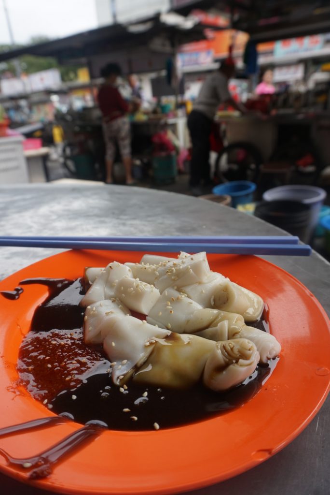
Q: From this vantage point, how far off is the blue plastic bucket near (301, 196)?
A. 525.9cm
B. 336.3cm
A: B
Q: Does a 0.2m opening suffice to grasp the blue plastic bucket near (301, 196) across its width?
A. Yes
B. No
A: B
